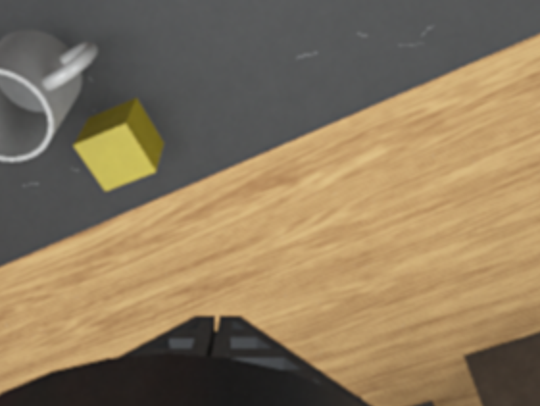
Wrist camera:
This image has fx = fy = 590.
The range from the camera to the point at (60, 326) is 1.61 m.
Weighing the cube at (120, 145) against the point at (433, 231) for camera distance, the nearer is the cube at (120, 145).
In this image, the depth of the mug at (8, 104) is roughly 0.48 m.
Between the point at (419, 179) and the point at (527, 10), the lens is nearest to the point at (527, 10).
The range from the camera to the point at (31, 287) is 1.52 m.
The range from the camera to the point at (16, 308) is 1.57 m.
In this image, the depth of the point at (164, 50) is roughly 0.47 m.
